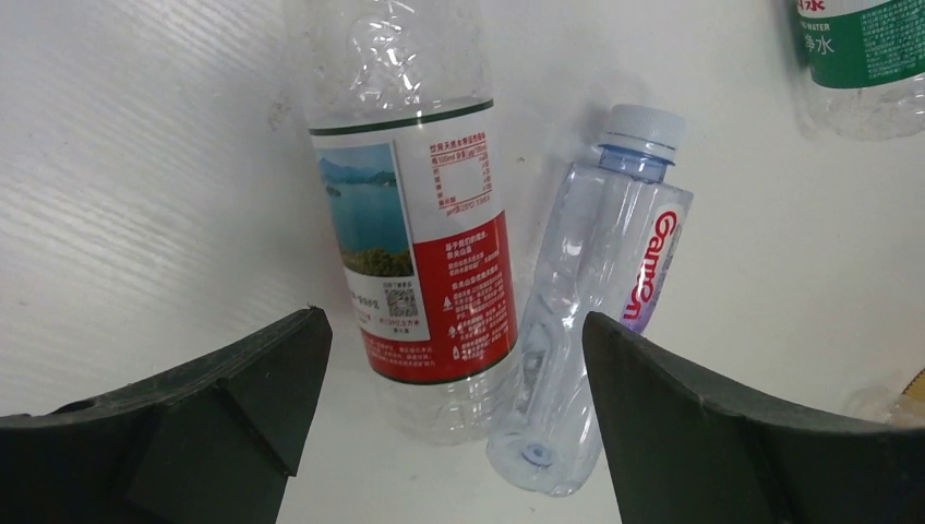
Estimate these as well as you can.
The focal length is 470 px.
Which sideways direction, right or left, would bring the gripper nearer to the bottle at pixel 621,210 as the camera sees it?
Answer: right
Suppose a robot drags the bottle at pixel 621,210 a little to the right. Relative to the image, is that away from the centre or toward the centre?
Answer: away from the centre
